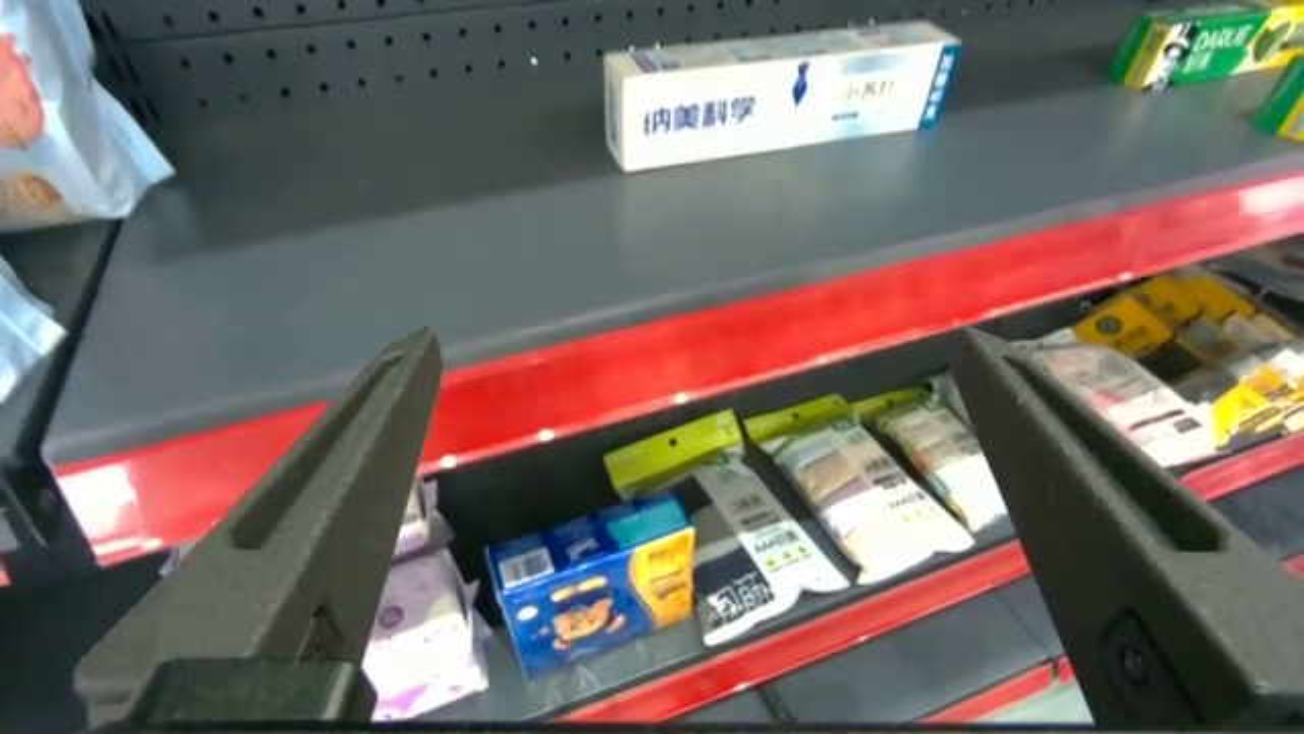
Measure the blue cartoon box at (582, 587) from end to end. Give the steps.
True span ≈ 15.7 cm
Edge pixels: (504, 614), (692, 551)
Span in the image = sqrt((692 - 504)^2 + (614 - 551)^2) = 198 px
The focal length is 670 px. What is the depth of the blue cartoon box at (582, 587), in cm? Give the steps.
Depth = focal length * true span / span in the image = 670 * 15.7 / 198 = 53.1 cm
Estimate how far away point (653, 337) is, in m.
0.30
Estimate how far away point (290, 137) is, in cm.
44.0
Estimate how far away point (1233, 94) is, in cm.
50.2
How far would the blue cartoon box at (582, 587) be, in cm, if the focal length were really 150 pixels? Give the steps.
Depth = focal length * true span / span in the image = 150 * 15.7 / 198 = 11.9 cm
